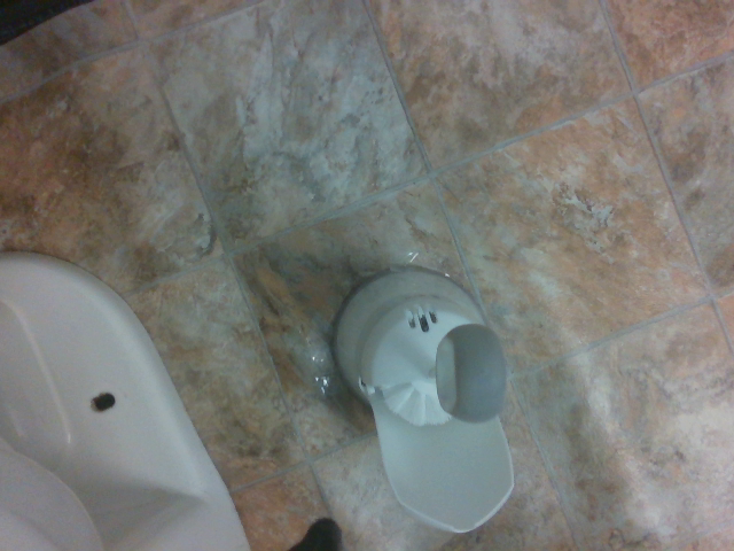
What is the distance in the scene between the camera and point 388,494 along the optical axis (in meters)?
0.633

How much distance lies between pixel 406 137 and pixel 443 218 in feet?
0.265

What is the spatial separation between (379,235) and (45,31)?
1.125ft

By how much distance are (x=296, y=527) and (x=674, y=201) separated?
1.482 feet

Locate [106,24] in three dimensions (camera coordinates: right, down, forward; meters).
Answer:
(-0.231, -0.214, 0.617)

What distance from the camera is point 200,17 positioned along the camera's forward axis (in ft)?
2.034

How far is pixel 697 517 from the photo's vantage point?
0.640 meters

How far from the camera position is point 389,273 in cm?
63.0

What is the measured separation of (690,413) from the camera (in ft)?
2.095

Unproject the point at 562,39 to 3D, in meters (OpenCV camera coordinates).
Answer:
(0.174, -0.205, 0.631)

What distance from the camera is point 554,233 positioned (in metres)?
0.633

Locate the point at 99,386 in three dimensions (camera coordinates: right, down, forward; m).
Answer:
(-0.233, 0.103, 0.606)

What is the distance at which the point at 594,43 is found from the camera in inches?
24.87

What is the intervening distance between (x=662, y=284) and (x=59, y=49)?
57.6cm

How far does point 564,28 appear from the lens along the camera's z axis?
2.068ft

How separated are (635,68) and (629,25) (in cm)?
3.8

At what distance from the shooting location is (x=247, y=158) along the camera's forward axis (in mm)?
626

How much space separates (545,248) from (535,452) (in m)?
0.186
